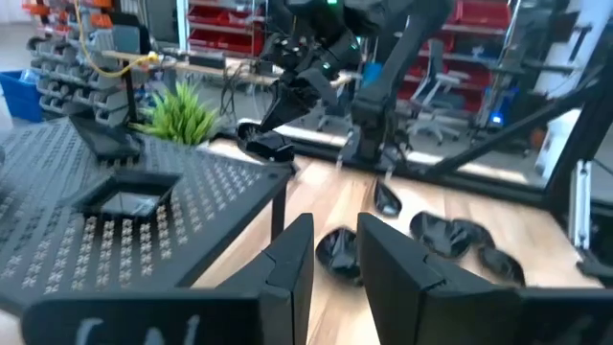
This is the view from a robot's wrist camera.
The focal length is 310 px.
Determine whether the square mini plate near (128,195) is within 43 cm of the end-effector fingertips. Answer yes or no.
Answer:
Yes
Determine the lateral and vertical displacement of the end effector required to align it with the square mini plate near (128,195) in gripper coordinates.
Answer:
Left by 15.8 cm and down by 4.6 cm
